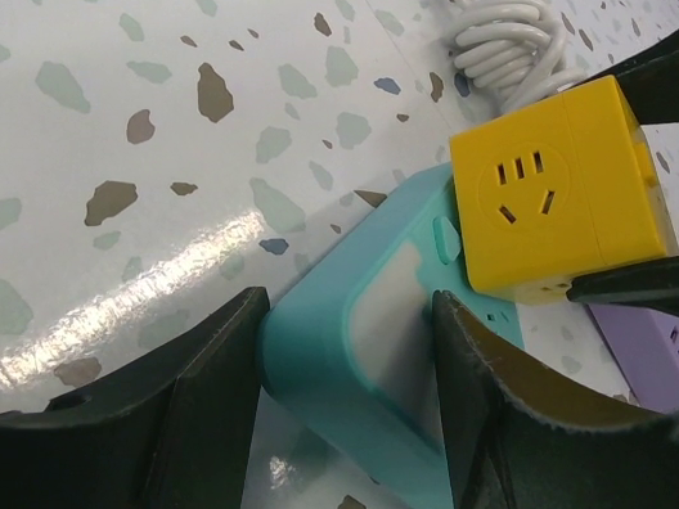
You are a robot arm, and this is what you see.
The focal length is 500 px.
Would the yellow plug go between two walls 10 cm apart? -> yep
